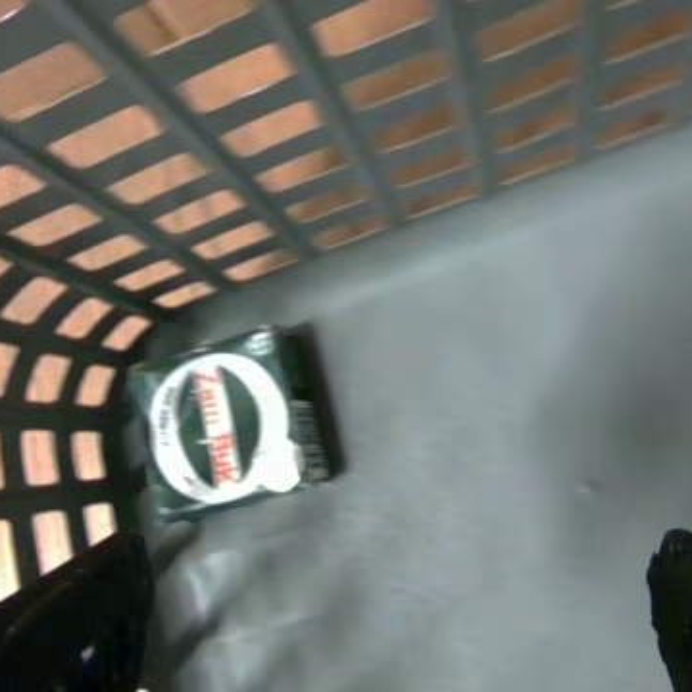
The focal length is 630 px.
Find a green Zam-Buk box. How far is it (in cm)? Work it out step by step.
Pixel: (222, 396)
Edges: (206, 347), (248, 503)
Size in the image = √((248 - 206)² + (503 - 347)²) = 162 px
Actual size ≈ 6.1 cm
Depth = focal length × actual size / size in the image = 630 × 6.1 / 162 = 23.7 cm
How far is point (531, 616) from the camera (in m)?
0.221
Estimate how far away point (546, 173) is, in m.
0.235
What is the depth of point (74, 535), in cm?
22.3
